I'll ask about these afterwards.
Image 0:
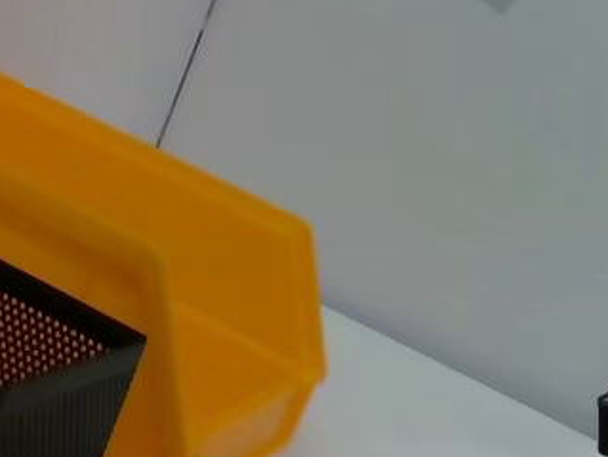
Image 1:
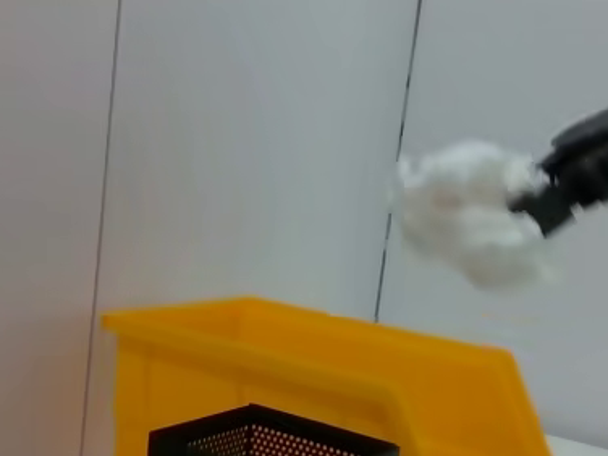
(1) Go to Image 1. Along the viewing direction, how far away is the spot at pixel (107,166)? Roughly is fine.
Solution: Around 23 inches
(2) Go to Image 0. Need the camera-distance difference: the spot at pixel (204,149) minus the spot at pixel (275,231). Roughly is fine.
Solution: Around 14 inches
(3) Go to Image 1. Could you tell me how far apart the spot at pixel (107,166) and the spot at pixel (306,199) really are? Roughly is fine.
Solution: Around 10 inches
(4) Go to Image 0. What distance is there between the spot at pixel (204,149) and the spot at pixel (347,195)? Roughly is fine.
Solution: Around 5 inches
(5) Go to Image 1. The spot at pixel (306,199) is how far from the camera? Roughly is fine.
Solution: Around 31 inches
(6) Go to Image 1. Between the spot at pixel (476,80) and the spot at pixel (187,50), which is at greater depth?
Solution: The spot at pixel (476,80)
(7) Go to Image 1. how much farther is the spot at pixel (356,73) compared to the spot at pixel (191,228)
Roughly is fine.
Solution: Around 7 inches
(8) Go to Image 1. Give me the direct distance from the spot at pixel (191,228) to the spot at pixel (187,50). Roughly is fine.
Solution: Around 5 inches
